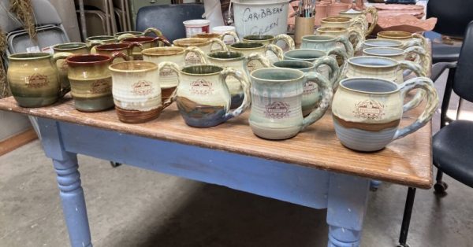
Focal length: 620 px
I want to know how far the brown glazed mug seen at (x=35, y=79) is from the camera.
42.3 inches

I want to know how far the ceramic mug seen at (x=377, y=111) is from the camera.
34.7 inches

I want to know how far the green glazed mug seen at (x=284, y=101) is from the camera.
36.6 inches

